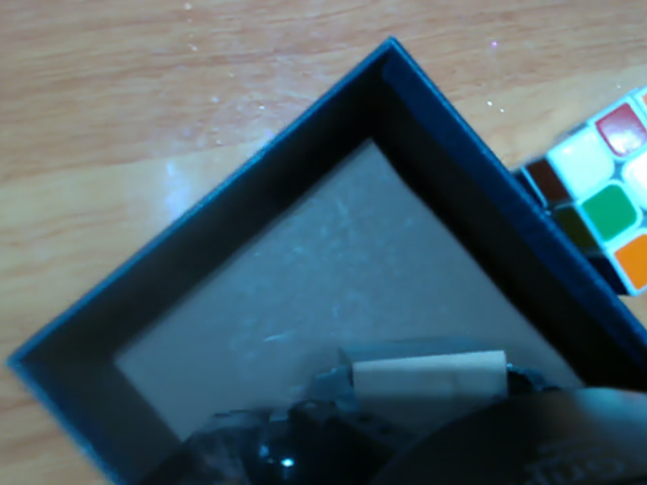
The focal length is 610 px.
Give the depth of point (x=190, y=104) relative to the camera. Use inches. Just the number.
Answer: 10.0
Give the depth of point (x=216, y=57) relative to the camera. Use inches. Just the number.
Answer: 10.1
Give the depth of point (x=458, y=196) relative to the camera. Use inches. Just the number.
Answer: 9.4
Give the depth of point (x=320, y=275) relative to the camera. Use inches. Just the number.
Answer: 9.8
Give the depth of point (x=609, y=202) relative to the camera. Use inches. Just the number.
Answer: 7.8
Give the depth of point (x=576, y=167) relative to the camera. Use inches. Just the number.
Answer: 7.8
